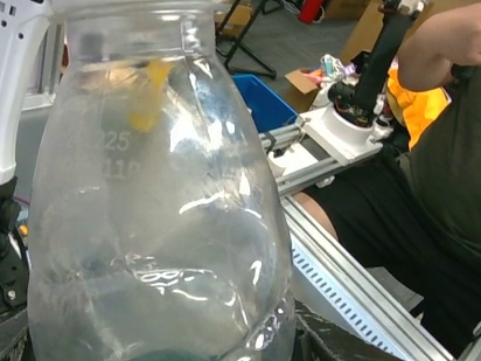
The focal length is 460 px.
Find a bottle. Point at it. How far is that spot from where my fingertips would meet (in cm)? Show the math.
Where the fingertips would meet: pixel (169, 282), depth ≈ 14.9 cm
Bottle: pixel (161, 313), depth ≈ 7.7 cm
Forward = object depth − fingertip depth = 7.7 − 14.9 = -7.2 cm
Right of the fingertips ≈ -0.1 cm
Down from the fingertips ≈ -0.4 cm
Distance = √(forward² + right² + down²) = √((-7.2)² + (-0.1)² + (-0.4)²) = 7.2 cm
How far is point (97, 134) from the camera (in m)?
0.08
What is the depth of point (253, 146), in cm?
8.9
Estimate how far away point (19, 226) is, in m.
0.63
